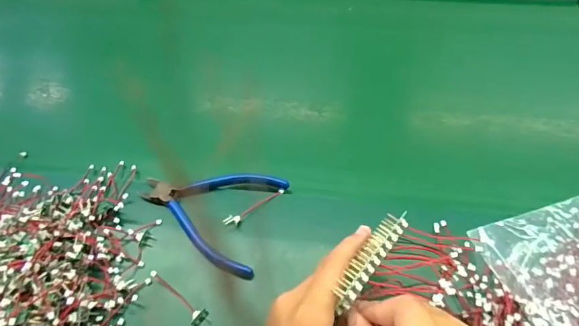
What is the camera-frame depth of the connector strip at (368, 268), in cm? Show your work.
Opposite edges: (406, 212), (335, 316)
Actual span across the view ≈ 8.5 cm
Apparent span = √((406 − 335)² + (316 − 212)²) = 126 px
Focal length ≈ 420 px
Depth = focal length × actual span / apparent span = 420 × 8.5 / 126 = 28.3 cm
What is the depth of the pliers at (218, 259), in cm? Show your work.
Opposite edges: (148, 184), (289, 184)
Actual span across the view ≈ 13.7 cm
Apparent span = 289 − 148 = 141 px
Depth = focal length × actual span / apparent span = 420 × 13.7 / 141 = 40.8 cm
